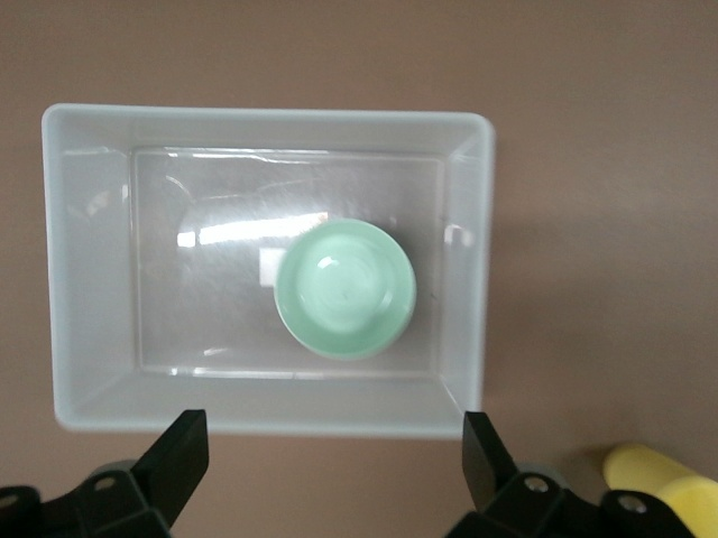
Planning a pinch grasp: is the mint-green bowl @ 344,288 narrower than the 17 cm finger gap? Return a boolean. Answer: True
Distance of the mint-green bowl @ 344,288 from the lens? Answer: 41.6 cm
